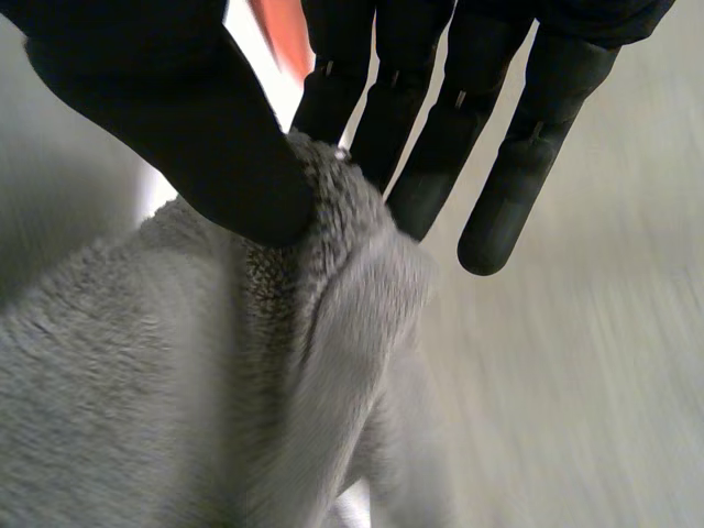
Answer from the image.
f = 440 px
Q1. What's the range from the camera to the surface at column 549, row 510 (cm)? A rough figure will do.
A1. 49

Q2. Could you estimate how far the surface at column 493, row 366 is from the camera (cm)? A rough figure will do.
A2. 57

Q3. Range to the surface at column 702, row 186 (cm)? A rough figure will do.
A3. 56

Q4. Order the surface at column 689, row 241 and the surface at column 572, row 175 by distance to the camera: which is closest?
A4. surface at column 689, row 241

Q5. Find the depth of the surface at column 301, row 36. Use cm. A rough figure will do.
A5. 54

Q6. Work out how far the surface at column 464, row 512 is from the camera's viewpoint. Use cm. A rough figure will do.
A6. 52

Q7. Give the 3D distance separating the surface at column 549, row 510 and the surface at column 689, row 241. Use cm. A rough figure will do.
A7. 37

